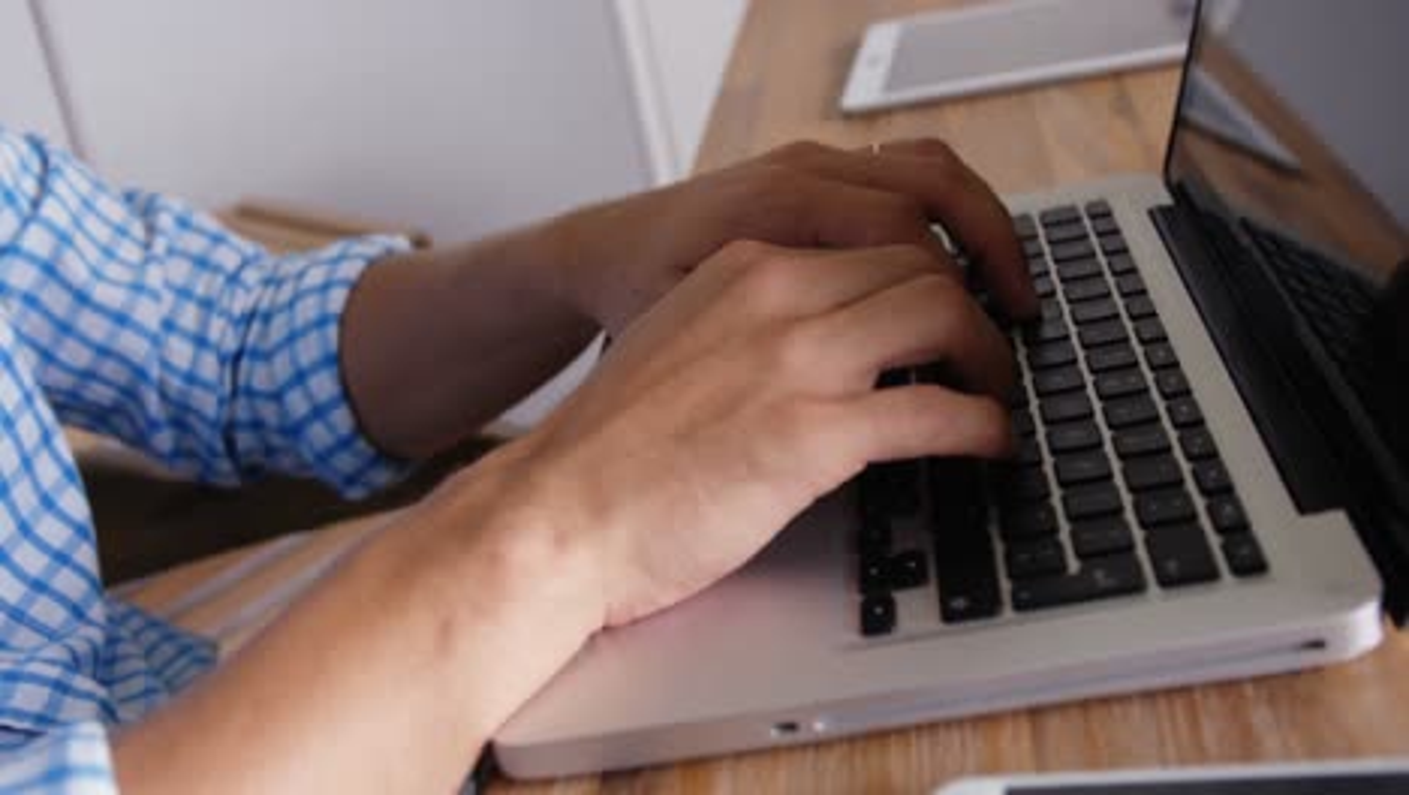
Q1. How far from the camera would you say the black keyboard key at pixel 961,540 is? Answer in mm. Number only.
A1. 896

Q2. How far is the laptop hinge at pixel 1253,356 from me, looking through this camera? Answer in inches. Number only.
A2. 38.6

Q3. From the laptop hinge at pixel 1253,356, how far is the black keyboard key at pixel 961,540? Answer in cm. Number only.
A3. 17.3

